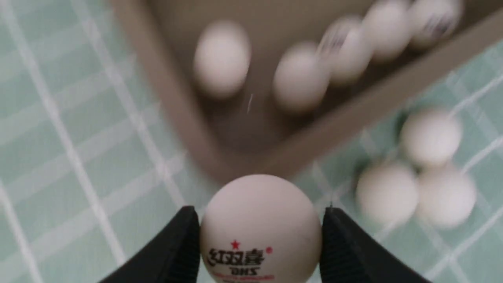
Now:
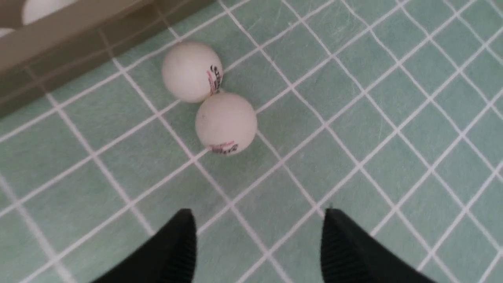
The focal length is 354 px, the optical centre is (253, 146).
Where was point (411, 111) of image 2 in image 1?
out of view
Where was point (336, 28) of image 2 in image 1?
out of view
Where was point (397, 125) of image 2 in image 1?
out of view
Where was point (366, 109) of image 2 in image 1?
out of view
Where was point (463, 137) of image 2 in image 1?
out of view
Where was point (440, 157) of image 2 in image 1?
out of view
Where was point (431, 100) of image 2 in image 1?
out of view
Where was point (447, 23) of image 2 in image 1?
out of view
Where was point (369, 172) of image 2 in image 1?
out of view
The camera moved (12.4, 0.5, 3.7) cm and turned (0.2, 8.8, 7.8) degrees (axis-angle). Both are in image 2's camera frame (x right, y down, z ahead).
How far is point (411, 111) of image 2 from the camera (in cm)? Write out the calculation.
Same point in image 1: out of view, so can't triangulate
Depth ~ 29.6 cm
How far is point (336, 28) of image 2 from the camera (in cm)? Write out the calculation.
Same point in image 1: out of view, so can't triangulate
Depth ~ 30.5 cm
